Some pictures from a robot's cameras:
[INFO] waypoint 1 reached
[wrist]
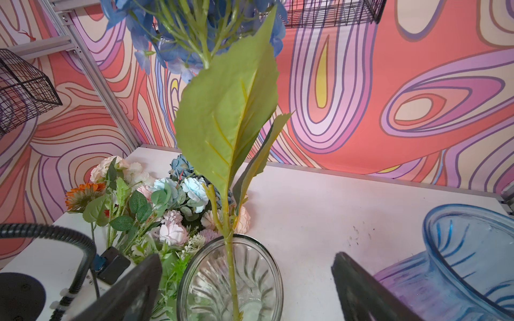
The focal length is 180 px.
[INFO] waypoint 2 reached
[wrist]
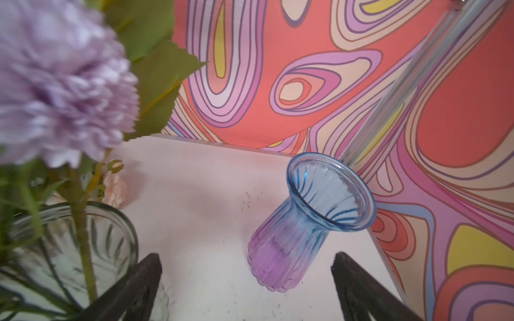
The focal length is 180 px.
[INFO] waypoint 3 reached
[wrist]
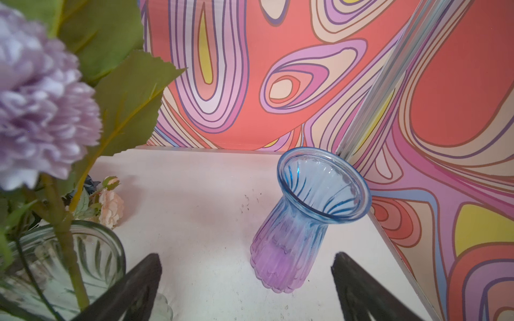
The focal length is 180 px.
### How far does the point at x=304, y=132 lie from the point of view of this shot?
approx. 57.3 centimeters

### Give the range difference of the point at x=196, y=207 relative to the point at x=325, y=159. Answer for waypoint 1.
approx. -17.2 centimeters

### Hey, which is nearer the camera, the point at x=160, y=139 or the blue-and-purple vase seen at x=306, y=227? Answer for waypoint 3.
the blue-and-purple vase seen at x=306, y=227

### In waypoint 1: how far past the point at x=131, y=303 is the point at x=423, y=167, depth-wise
approx. 39.7 centimeters

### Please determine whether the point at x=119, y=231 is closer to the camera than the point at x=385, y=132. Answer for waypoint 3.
yes

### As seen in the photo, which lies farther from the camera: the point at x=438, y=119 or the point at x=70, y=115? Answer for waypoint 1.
the point at x=70, y=115

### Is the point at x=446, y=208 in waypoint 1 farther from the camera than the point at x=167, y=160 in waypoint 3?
no

